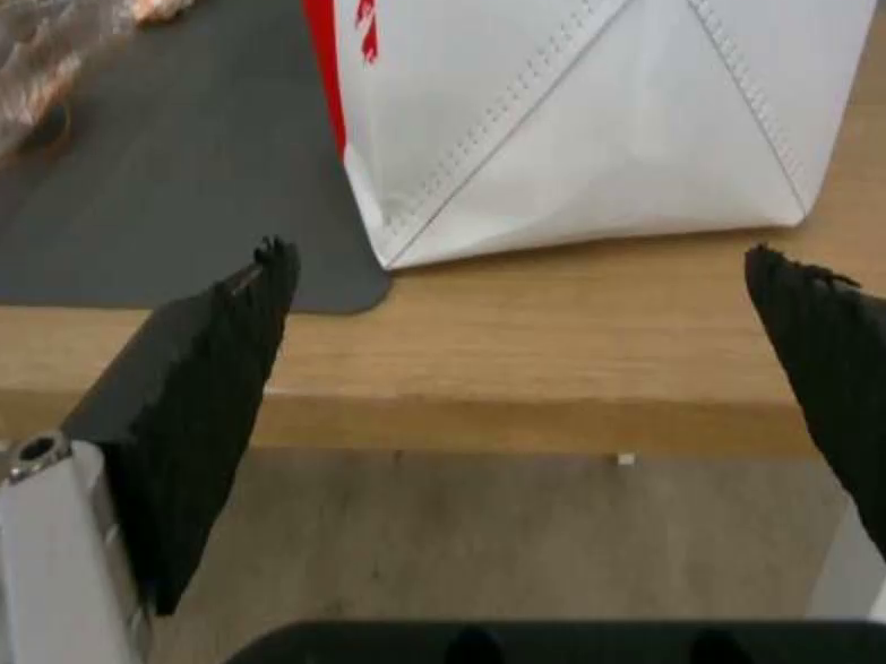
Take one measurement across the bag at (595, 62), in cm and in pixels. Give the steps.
Physical size ≈ 22.7 cm
Opposite edges: (320, 62), (858, 62)
Size in the image = 858 - 320 = 538 px
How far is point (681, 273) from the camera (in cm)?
24.9
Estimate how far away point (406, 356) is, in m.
0.215
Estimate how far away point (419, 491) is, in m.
1.032
